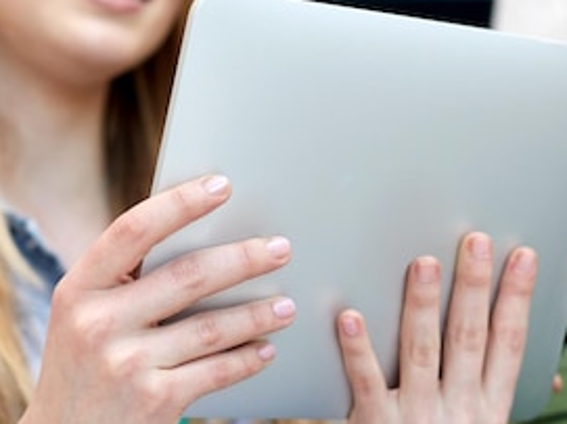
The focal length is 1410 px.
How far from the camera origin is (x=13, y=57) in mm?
1169

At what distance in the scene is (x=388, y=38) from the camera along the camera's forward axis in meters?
0.74

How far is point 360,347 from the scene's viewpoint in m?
0.81

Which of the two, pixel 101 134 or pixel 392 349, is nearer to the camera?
pixel 392 349

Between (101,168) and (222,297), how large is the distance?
48 cm

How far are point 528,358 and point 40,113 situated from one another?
49 cm

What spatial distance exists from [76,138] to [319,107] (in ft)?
1.63

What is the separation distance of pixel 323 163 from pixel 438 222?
0.29ft

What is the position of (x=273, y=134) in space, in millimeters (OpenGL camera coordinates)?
(-5, 40, -732)

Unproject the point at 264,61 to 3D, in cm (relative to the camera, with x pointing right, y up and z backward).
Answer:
(-1, 8, -72)

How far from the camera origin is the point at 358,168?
0.76m

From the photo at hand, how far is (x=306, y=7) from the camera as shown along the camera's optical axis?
0.71 metres

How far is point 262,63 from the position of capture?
0.72 meters

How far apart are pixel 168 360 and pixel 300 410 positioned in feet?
0.46

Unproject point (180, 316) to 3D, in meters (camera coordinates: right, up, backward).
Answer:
(-0.05, -0.06, -0.76)

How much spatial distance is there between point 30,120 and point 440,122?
19.5 inches

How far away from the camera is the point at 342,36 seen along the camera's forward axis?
2.39ft

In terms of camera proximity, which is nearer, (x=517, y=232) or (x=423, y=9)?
(x=517, y=232)

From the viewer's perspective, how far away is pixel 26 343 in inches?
40.6

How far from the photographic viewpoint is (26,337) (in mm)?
1033

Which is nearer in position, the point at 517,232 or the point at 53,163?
the point at 517,232
